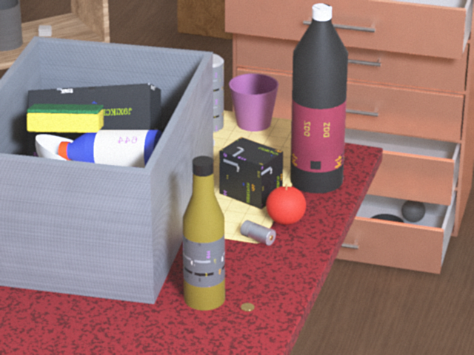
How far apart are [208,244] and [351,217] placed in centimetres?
37.4

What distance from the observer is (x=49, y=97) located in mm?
2391

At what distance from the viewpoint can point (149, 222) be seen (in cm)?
211.4

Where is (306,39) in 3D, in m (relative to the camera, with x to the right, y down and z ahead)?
(0.110, -0.216, 2.352)

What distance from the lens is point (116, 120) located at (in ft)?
7.74

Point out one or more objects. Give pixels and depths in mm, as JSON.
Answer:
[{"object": "box", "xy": [249, 171], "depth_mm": 2393}]

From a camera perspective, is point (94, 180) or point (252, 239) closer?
point (94, 180)

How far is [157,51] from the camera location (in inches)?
95.28

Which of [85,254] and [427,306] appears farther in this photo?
[427,306]

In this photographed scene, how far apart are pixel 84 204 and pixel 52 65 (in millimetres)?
426

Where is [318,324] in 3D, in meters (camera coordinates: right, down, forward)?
(0.188, 0.340, 3.478)

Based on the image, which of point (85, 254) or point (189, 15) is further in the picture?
point (189, 15)

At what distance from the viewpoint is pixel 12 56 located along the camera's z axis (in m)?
3.63

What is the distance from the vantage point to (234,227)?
7.762ft

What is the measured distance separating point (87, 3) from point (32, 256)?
1.66 m

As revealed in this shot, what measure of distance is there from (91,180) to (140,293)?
0.638ft

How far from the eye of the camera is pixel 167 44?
189.70 inches

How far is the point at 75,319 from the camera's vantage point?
215.2 cm
